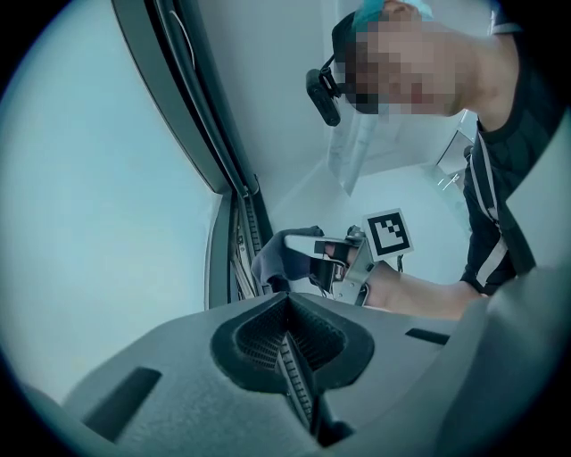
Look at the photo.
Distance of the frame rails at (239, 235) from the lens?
Close to 31.6 centimeters.
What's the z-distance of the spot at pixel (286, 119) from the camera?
The camera is 33.6 centimeters from the spot at pixel (286, 119).
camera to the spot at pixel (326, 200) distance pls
I'd say 37.8 centimeters.
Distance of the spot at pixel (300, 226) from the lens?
Close to 35.4 centimeters.
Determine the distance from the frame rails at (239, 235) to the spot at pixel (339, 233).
Just about 24.9 centimeters.
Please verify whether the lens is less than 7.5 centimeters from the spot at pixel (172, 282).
no
